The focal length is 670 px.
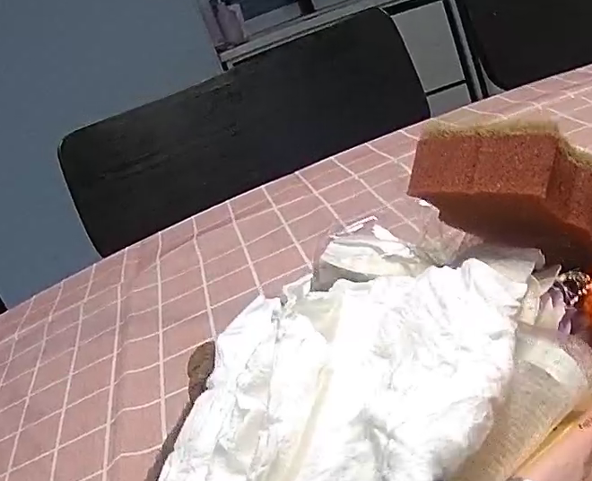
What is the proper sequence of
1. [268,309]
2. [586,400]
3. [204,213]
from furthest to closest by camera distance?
[204,213], [268,309], [586,400]

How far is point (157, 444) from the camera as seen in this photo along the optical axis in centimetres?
33.6

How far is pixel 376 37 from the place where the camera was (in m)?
0.735

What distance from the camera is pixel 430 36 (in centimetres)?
204.8

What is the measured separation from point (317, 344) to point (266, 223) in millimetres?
363

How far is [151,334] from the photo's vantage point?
46.8 centimetres

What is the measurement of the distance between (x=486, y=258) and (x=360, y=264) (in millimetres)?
58

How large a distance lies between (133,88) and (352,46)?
1.284 metres

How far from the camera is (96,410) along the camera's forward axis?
40.0 cm

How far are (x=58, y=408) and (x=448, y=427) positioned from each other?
345 millimetres

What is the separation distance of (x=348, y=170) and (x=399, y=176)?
0.078 m

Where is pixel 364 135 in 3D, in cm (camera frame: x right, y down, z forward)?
(7.3, -11.6, 73.5)

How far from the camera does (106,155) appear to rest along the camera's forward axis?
0.725 meters

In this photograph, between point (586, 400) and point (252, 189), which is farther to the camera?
point (252, 189)

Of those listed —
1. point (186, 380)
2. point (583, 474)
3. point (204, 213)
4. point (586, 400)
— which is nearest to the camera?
point (583, 474)

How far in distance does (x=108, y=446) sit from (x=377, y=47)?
0.540 meters

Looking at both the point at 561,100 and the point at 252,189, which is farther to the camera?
the point at 252,189

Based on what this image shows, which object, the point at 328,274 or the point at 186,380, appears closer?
the point at 328,274

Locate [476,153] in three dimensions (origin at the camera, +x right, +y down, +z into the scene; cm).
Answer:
(7.4, -3.7, 27.0)

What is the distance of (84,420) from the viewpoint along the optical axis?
39.5 centimetres

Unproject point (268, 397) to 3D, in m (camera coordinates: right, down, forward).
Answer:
(-0.009, 0.050, 0.211)

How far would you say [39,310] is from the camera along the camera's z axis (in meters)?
0.635

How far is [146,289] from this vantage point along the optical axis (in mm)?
551
